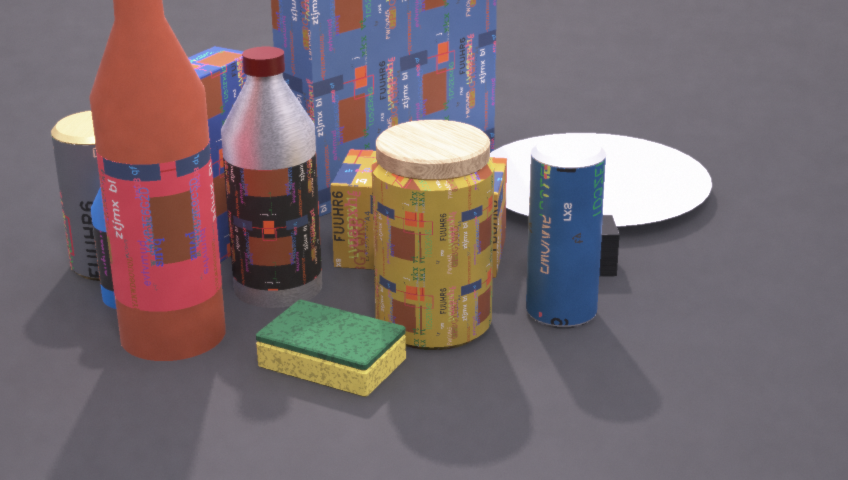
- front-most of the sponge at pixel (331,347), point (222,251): the sponge at pixel (331,347)
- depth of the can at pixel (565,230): 90.9 centimetres
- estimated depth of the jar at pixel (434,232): 87.5 centimetres
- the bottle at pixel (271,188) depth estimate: 93.7 centimetres
